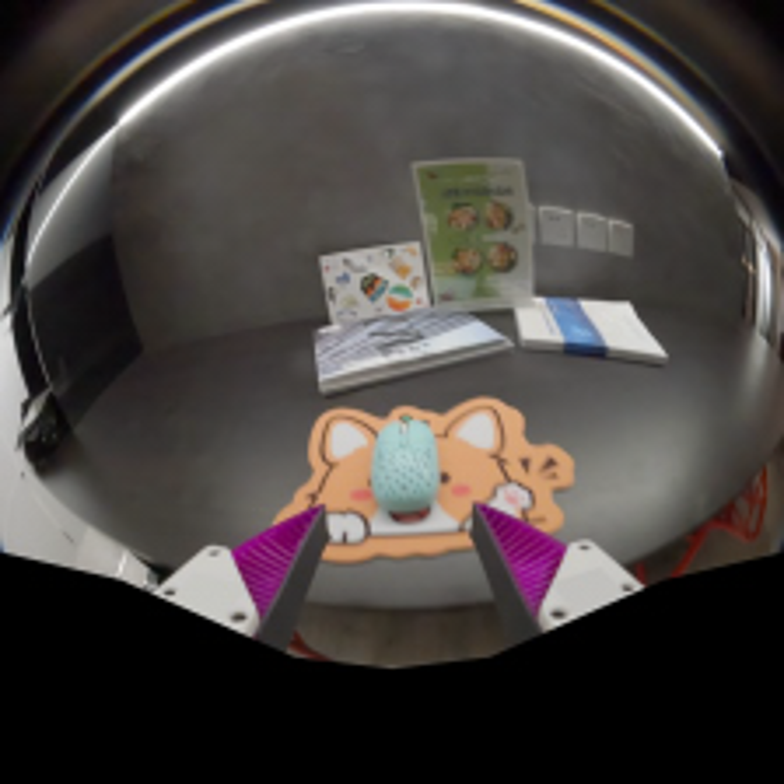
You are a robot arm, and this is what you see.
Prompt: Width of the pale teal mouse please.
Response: 2.1 inches

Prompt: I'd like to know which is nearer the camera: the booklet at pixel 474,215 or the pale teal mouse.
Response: the pale teal mouse

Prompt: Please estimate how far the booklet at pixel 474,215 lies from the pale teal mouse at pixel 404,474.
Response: 19.0 inches

